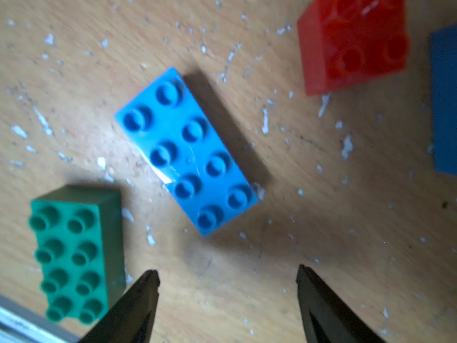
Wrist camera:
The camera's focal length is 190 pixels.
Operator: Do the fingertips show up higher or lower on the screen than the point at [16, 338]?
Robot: higher
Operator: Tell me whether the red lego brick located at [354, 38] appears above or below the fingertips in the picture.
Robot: above
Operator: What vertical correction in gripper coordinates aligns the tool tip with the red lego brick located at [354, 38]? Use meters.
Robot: up 0.097 m
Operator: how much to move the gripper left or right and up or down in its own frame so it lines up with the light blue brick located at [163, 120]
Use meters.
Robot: left 0.025 m; up 0.069 m
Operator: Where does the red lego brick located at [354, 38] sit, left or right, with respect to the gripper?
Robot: right
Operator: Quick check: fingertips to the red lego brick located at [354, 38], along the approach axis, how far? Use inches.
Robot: 0.9 in
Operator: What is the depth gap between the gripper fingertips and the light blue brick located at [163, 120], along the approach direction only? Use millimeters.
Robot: 17 mm
